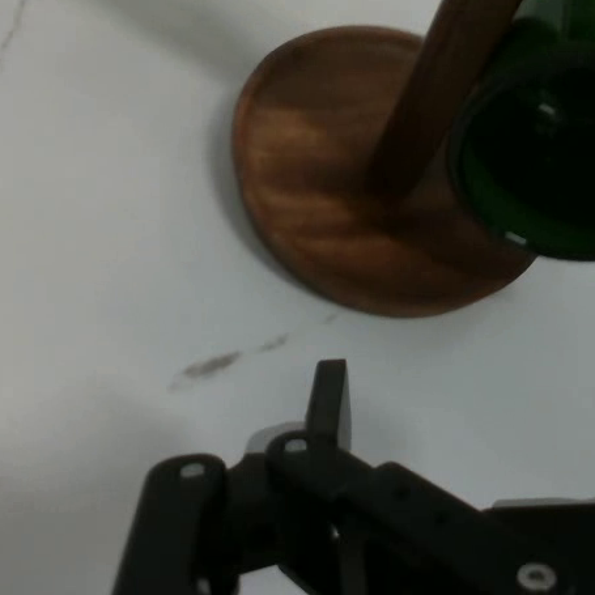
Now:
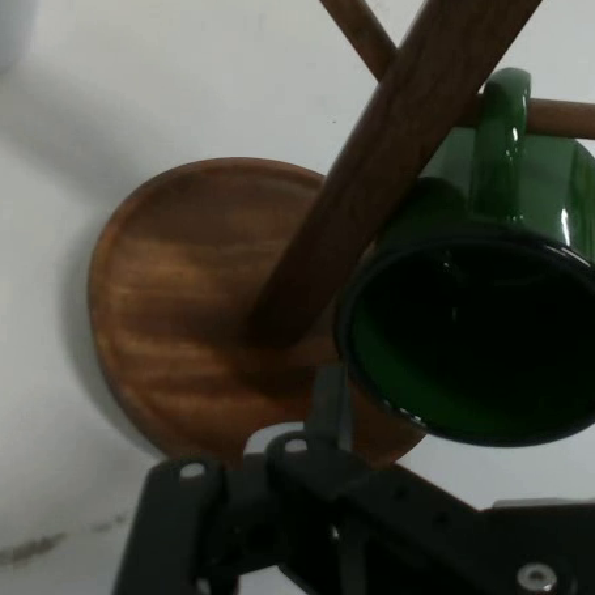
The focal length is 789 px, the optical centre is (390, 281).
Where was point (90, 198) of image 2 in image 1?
[222, 75]
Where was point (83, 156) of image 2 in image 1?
[209, 37]
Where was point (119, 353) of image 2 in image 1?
[265, 205]
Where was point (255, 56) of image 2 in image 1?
out of view
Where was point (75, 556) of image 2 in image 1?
[251, 367]
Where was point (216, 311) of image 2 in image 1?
[340, 167]
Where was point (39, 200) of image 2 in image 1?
[180, 80]
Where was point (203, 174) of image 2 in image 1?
[315, 45]
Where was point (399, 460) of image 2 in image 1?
[510, 290]
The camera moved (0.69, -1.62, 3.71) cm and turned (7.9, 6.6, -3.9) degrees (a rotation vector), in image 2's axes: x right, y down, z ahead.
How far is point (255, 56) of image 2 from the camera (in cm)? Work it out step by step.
Same point in image 1: out of view, so can't triangulate
Depth ≈ 39.5 cm
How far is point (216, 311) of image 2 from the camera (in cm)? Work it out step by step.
Same point in image 1: (340, 167)
Lens distortion: small
Without the rotation = (340, 167) rotated by (-7.9, -6.6, 3.9) degrees = (253, 270)
Shift in y = 270 - 311 = -41 px
Pixels from centre = 270 - 281 = -11 px
Depth = (focal length × move down - pixels from centre × move ahead) / shift = (789 × (-1.62) - (-11) × 3.71) / (-41) = (-1278.18 - (-40.81)) / (-41) = -1237.37 / (-41) = 30.2 cm
